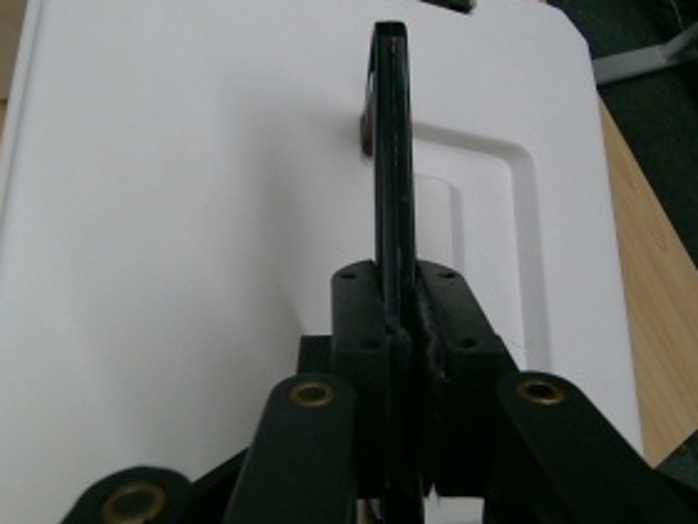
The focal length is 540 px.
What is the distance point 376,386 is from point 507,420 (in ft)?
0.07

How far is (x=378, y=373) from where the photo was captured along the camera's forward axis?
3.10 inches

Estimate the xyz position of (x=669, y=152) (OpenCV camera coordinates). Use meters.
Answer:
(0.819, -0.279, 1.378)

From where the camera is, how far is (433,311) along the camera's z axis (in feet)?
0.30

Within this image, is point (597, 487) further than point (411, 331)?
No

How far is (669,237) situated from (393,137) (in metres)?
0.35

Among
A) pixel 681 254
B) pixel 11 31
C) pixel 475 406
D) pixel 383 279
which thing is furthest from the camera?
pixel 681 254

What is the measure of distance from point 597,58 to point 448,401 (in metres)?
1.55

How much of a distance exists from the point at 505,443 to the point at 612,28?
1663 mm

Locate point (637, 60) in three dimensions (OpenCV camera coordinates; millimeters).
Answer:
(747, -521, 1400)

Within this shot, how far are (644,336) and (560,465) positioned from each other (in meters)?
0.34

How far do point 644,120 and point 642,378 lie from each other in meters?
1.25

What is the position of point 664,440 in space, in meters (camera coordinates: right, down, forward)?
(0.199, 0.113, 0.338)

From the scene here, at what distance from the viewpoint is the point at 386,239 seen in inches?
4.20

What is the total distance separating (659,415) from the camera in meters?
0.34

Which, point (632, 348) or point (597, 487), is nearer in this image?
point (597, 487)

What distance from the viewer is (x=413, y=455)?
0.288ft

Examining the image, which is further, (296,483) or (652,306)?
(652,306)

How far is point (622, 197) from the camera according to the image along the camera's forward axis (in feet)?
1.25

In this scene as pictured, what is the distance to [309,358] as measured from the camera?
9.2 cm

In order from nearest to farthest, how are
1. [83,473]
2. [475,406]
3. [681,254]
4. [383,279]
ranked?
[475,406]
[383,279]
[83,473]
[681,254]

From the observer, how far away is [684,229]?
51.92 inches

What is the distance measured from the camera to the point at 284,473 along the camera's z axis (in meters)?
0.06
